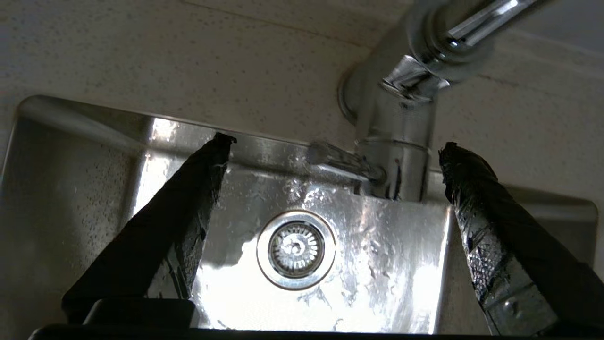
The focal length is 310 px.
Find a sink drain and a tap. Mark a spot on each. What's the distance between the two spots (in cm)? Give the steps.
Sink drain: pixel (296, 244), depth ≈ 44.9 cm
Tap: pixel (432, 51), depth ≈ 14.1 cm
Offset across the image ≈ 17.4 cm
Depth offset = 44.9 − 14.1 = 30.8 cm
Straight-line distance = √(offset across the image² + depth offset²) = √(17.4² + 30.8²) = 35.4 cm
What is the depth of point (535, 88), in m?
0.267
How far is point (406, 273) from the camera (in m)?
0.461
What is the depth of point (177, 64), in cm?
24.1
